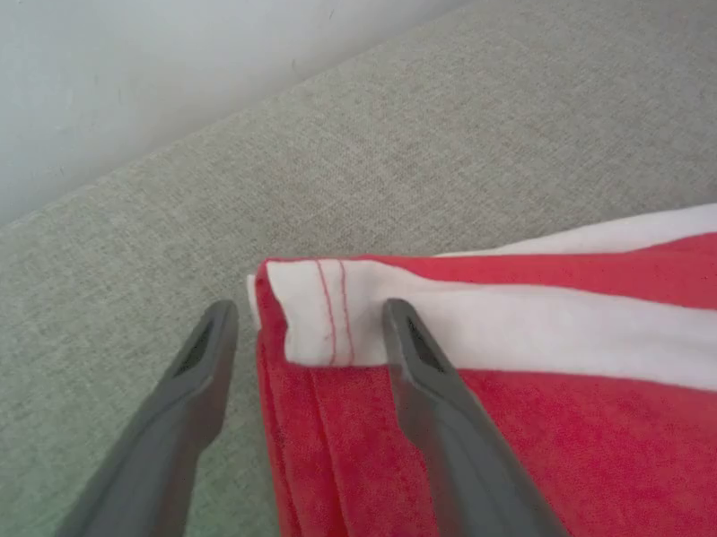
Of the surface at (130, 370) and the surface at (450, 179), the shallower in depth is the surface at (130, 370).
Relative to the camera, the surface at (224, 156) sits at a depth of 15.1 centimeters.
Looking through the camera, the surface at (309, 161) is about 15.6 centimeters away.
